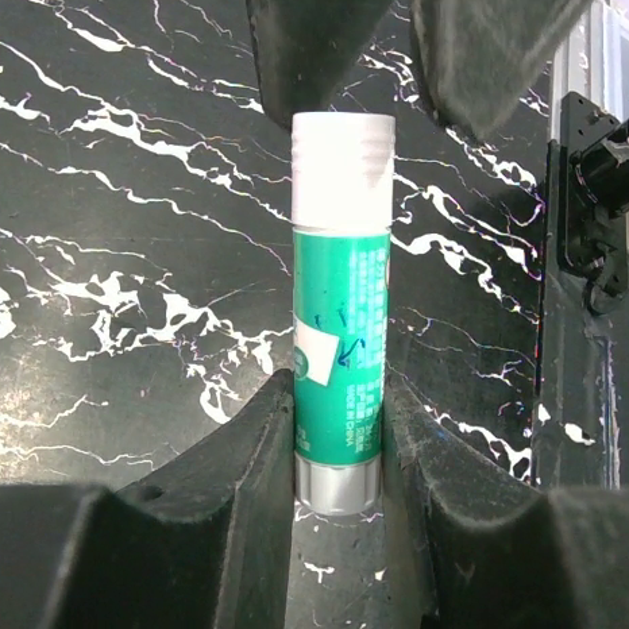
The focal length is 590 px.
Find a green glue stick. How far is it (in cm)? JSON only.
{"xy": [343, 141], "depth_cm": 10.3}
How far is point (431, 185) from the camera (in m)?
0.43
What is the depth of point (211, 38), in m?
0.38
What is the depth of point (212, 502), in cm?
7.0
